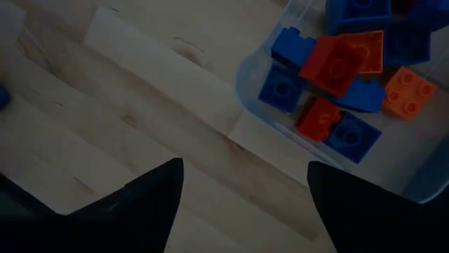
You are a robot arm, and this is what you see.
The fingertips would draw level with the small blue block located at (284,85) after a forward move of 9.6 cm.
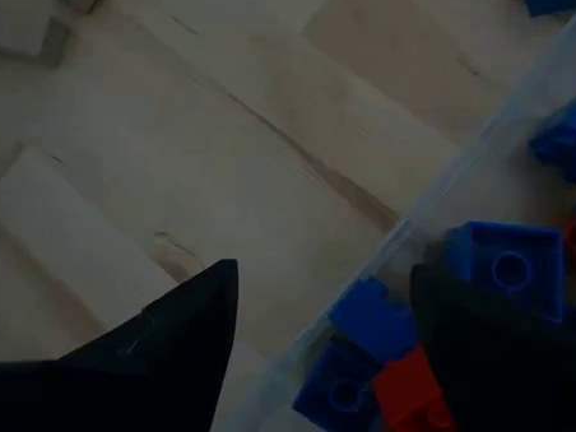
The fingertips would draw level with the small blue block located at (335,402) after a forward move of 3.3 cm.
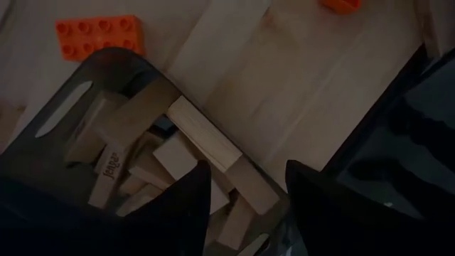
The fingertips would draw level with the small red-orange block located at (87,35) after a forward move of 10.9 cm.
